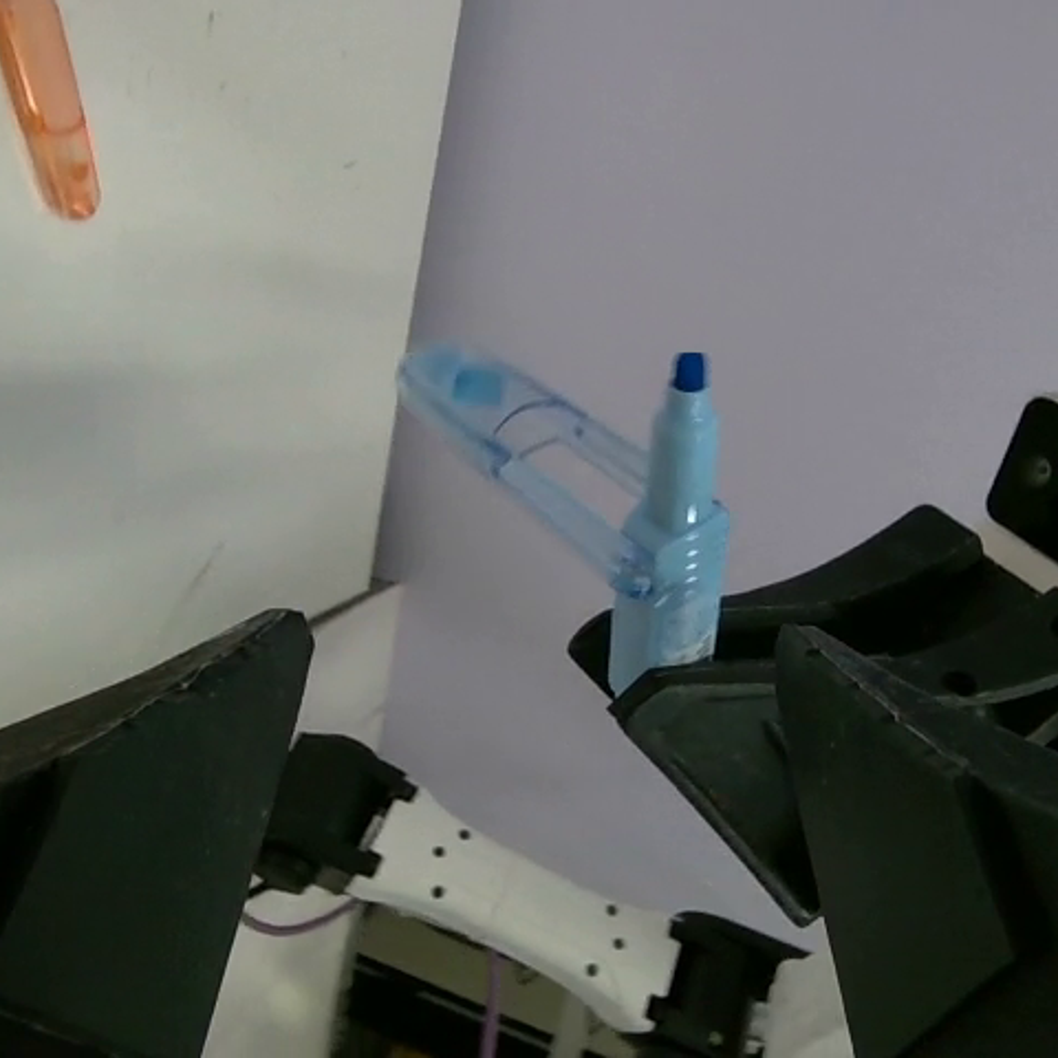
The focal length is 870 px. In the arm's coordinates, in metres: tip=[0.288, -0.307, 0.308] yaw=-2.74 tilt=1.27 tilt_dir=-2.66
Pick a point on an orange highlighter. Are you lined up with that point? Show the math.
Orange highlighter: pixel (29, 34)
Where the gripper would land, going straight down: left of the picture
Offset right in the picture ≈ 0.200 m
Offset up in the picture ≈ 0.017 m
Picture right, in the arm's axes = (cos(yaw), sin(yaw)) = (cos(-2.74), sin(-2.74)) = (-0.920, -0.391)
Picture up, in the arm's axes = (-sin(yaw), cos(yaw)) = (0.391, -0.920)
Move = offset right × picture right + offset up × picture up = 0.200 × (-0.920, -0.391) + 0.017 × (0.391, -0.920) = (-0.177, -0.094) m
New position = tip + move = (0.288, -0.307) + (-0.177, -0.094) = (0.111, -0.401) m
Length of the move = √((-0.177)² + (-0.094)²) = 0.200 m
Lined up (within 0.02 m)? 0.200 ≥ 0.02, so no
